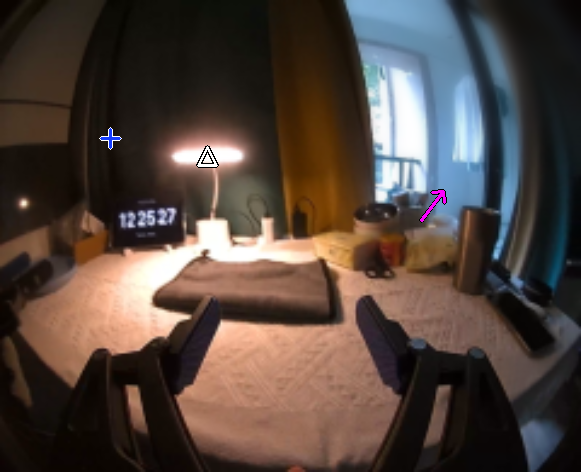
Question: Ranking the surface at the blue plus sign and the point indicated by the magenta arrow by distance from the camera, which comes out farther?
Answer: The point indicated by the magenta arrow

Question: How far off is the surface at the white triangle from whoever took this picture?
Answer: 17.8 in

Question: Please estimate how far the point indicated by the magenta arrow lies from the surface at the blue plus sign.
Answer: 105.0 in

